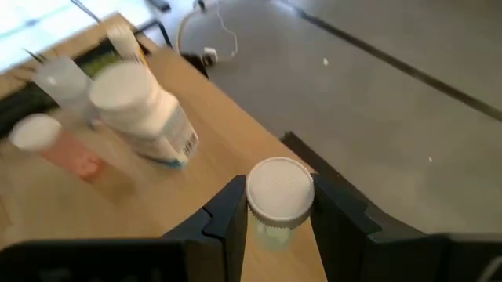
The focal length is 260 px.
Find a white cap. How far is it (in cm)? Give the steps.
Position in the image: (279, 182)
Endpoints: (280, 157), (280, 226)
Apparent size = 226 - 157 = 69 px
Physical size: about 2.6 cm
Depth = focal length * physical size / apparent size = 260 * 2.6 / 69 = 9.8 cm
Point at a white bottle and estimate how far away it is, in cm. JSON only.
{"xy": [142, 112], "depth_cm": 15.7}
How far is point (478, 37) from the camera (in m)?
1.627
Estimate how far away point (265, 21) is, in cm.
188.9
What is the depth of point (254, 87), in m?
1.572
